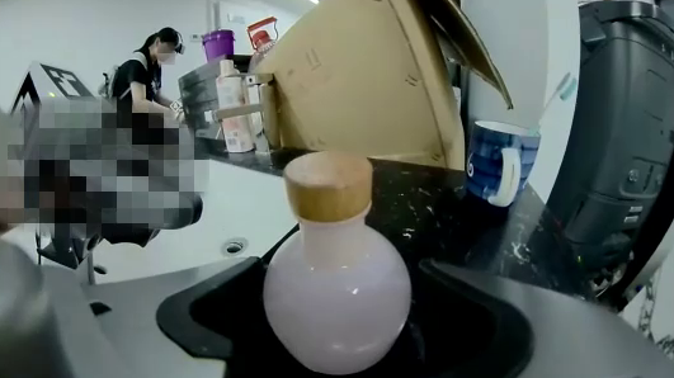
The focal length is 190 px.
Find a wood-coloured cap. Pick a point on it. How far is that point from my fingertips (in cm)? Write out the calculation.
Where the fingertips would meet: at (327, 255), depth ≈ 10.7 cm
Wood-coloured cap: at (326, 182), depth ≈ 4.9 cm
Ahead = object depth - fingertip depth = 4.9 - 10.7 = -5.8 cm
Right of the fingertips ≈ 0.4 cm
Down from the fingertips ≈ -4.9 cm
Distance = √(ahead² + right² + down²) = √((-5.8)² + 0.4² + (-4.9)²) = 7.6 cm
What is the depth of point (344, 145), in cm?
37.2
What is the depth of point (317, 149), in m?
0.411
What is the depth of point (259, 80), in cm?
34.5
